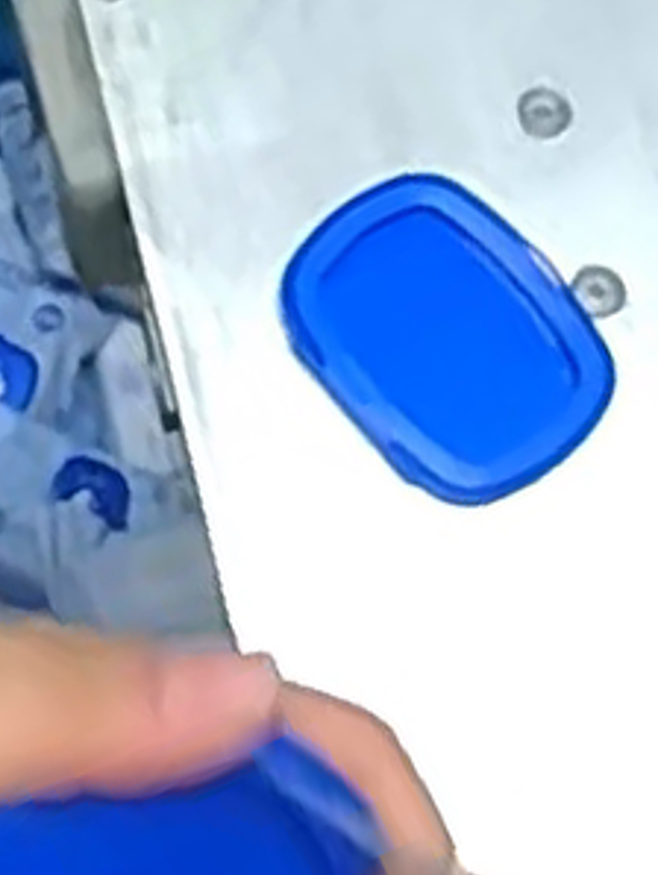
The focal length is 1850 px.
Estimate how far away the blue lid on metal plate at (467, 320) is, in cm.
45.9
